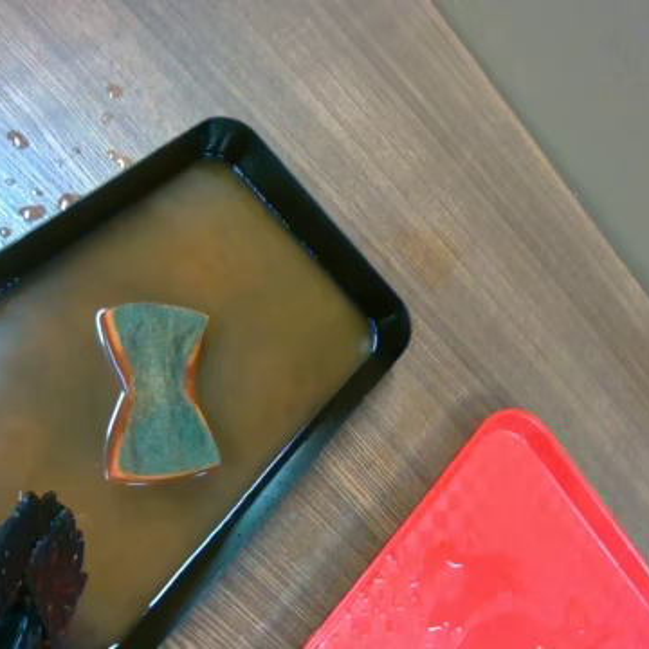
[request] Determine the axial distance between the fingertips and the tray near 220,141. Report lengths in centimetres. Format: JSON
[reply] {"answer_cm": 31.4}
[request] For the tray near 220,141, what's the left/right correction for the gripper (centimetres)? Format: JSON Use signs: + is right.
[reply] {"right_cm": -9.4}
